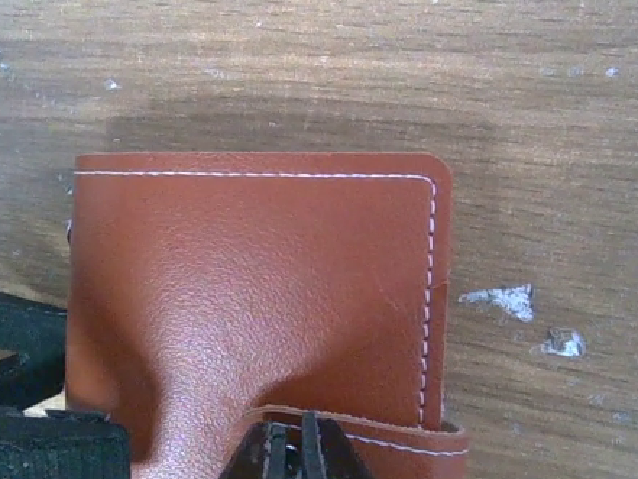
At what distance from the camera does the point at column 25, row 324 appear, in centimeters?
~11.6 centimeters
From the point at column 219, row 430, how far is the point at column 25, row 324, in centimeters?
~4.9 centimeters
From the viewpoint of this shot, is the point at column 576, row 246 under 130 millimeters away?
yes
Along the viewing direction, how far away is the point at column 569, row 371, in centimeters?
~10.3 centimeters
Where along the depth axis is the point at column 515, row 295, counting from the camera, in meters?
~0.105 meters
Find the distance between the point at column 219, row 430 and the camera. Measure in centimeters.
~10.1 centimeters
